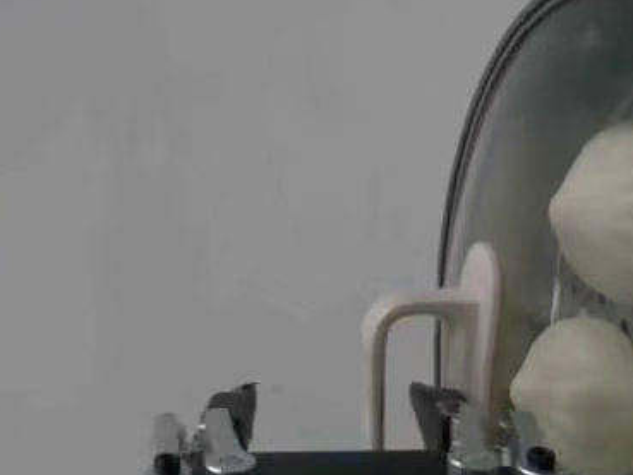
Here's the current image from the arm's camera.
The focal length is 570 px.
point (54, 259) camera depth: 0.500 meters
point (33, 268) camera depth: 0.499 meters
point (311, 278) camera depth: 0.511 meters
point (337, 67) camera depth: 0.512 meters
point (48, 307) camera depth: 0.499 meters
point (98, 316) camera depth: 0.501 meters
